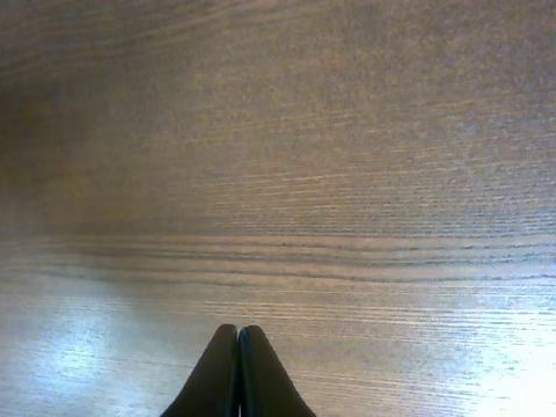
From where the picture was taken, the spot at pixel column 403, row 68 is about 22.6 cm away.
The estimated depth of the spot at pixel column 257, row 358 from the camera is 7.2 cm.
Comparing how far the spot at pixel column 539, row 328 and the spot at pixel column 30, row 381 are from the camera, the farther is the spot at pixel column 30, row 381.
